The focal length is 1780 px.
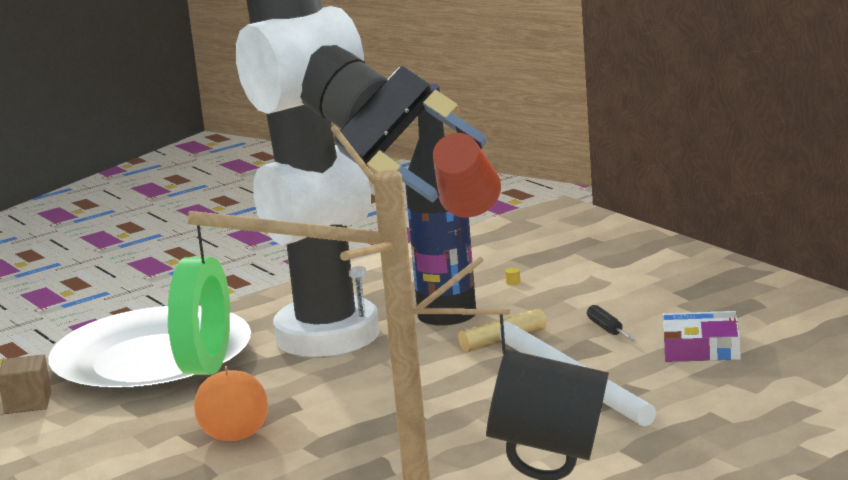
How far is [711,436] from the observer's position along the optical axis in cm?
189.6

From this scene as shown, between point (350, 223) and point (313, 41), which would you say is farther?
point (350, 223)

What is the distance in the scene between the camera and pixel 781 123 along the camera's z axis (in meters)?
2.36

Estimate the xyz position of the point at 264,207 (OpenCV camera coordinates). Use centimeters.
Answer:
(-19.5, -4.0, 217.2)

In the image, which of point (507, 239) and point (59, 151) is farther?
point (59, 151)

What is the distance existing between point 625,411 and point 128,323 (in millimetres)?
710

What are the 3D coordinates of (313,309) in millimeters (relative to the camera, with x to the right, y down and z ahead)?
(-136, 85, 2189)

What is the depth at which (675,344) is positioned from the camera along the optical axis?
6.812ft

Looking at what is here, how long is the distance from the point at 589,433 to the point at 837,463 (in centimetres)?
35.2

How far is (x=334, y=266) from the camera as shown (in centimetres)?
217.5

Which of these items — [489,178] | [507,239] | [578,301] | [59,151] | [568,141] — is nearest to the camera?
[489,178]

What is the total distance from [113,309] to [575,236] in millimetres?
2354

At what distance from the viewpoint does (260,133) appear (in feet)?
19.73

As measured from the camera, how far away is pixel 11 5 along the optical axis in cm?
542.5

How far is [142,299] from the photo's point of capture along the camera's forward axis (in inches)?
184.25

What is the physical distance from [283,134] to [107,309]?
102.74 inches

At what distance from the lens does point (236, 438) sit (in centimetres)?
196.4
